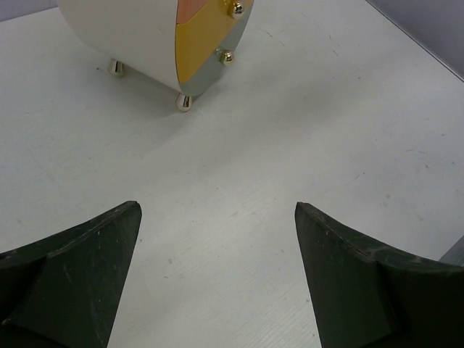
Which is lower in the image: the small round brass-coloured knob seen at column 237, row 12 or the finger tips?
the finger tips
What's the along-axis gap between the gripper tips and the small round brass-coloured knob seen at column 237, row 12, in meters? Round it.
about 0.30 m
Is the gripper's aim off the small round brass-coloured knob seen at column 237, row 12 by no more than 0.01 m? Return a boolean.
false
